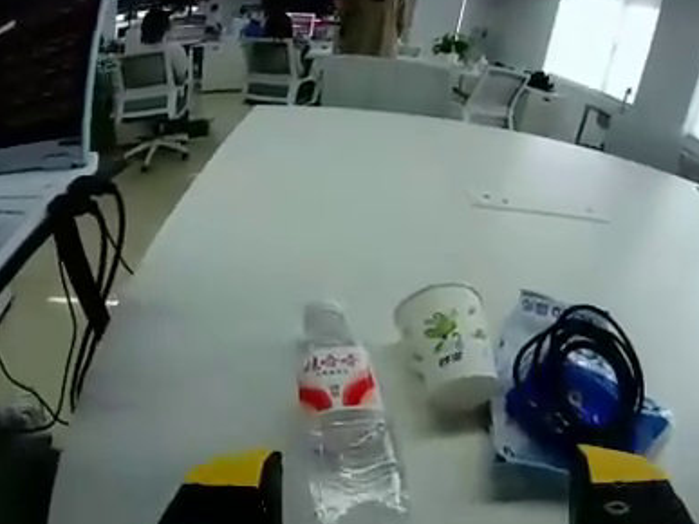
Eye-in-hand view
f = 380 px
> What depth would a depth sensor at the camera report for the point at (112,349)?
Around 28 centimetres.
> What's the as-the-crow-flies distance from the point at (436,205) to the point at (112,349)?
45 centimetres or so.
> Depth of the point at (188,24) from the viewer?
The depth is 265 centimetres.
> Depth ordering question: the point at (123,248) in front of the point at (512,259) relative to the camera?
no
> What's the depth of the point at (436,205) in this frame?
Looks like 54 centimetres.
